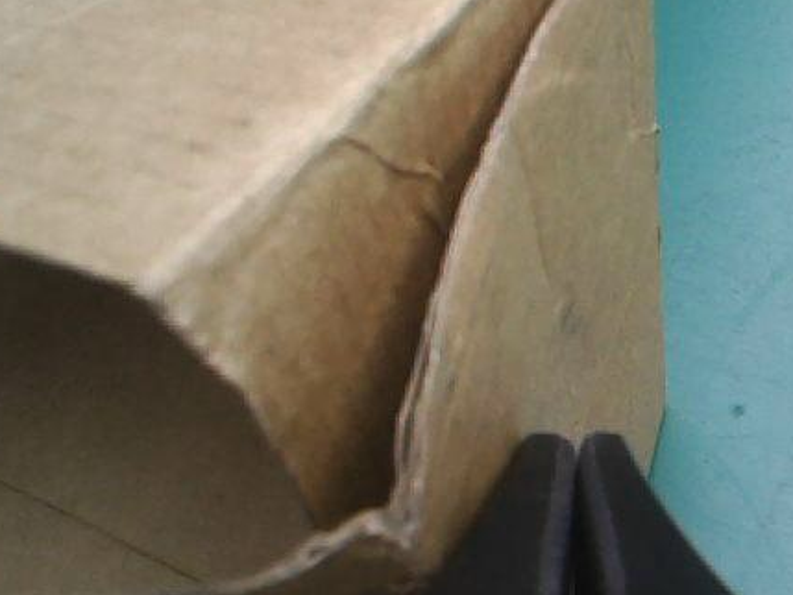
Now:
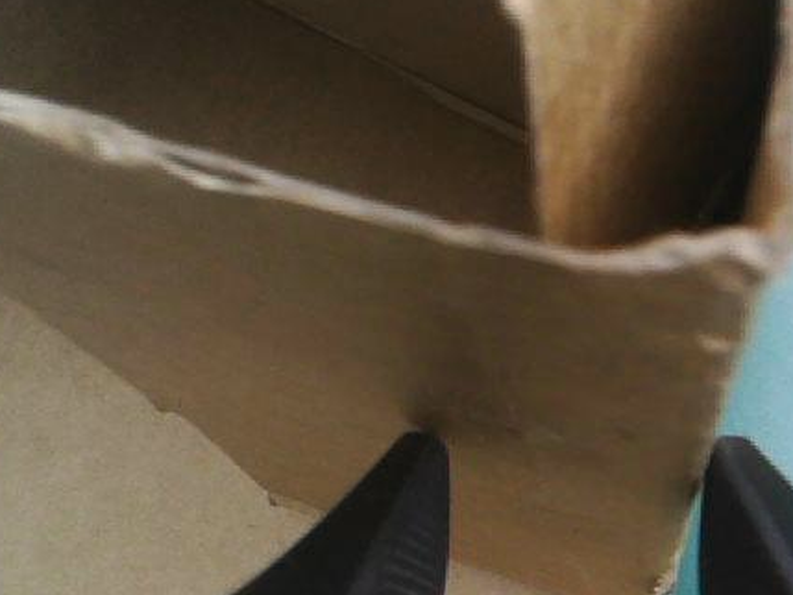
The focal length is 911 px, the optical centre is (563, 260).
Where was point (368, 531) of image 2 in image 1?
on the gripper
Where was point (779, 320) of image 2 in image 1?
[688, 465]
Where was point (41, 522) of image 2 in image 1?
out of view
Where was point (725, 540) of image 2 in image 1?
on the gripper
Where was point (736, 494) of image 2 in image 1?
on the gripper
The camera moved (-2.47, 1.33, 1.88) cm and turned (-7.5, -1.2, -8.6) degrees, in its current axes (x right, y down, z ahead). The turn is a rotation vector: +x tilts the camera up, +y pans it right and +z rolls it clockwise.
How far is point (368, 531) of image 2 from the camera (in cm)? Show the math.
In image 1: it moves with the camera, so can't triangulate
Depth by eye ~ 9.1 cm
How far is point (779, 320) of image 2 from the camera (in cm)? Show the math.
In image 1: (688, 465)
Lens distortion: small
Without the rotation = (688, 465) rotated by (7.5, 1.2, 8.6) degrees = (682, 361)
Disparity in x = 682 - 779 = -97 px
Pixels from centre = 682 - 563 = 119 px
Depth = (focal length * move right - pixels from centre * move ahead) / disparity = (911 * (-2.47) - 119 * 1.88) / (-97) = (-2250.17 - 223.72) / (-97) = -2473.89 / (-97) = 25.5 cm
